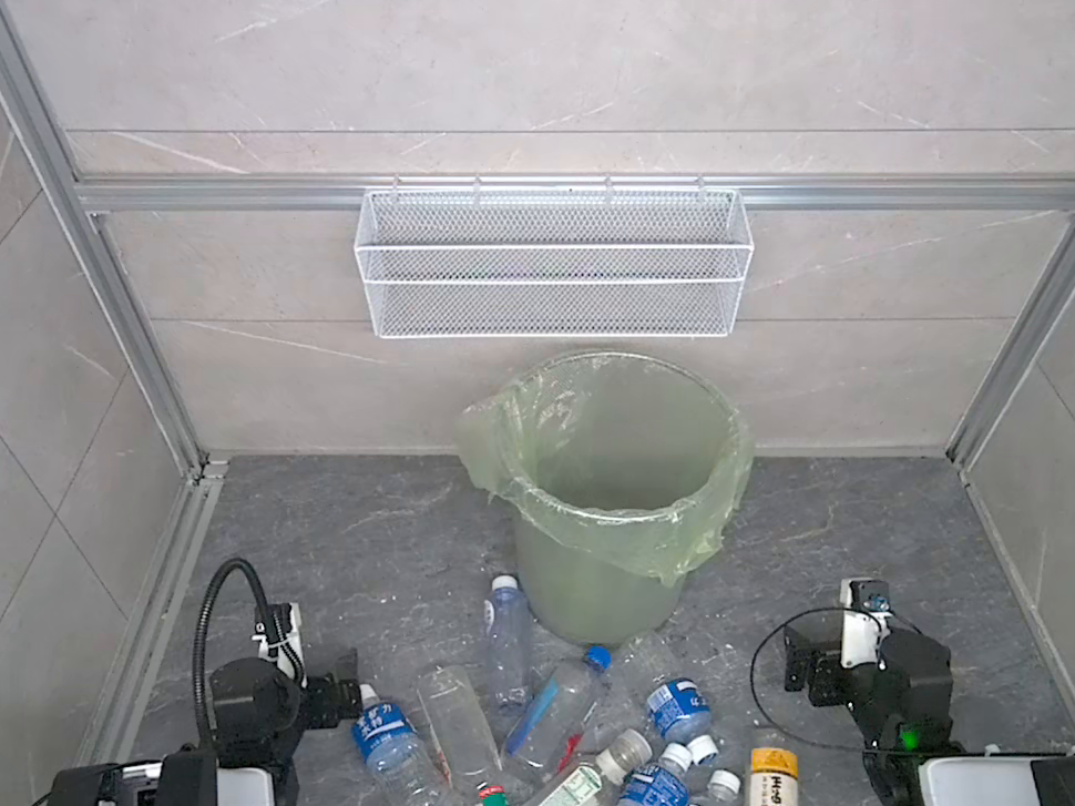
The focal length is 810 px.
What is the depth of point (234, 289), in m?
1.053
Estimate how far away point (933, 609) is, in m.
1.065
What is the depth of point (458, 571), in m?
1.094
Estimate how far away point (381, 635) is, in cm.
103.1
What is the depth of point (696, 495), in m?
0.799
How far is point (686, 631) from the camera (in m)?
1.036
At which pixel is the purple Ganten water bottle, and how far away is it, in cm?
(508, 623), 102.8 cm
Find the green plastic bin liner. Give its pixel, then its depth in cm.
(632, 455), 104.5 cm
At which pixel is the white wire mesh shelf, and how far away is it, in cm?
(546, 274), 95.3 cm
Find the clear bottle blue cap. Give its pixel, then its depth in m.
(562, 699), 0.957 m
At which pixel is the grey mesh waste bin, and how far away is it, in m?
(587, 595), 0.872 m
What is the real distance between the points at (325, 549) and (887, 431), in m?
0.859
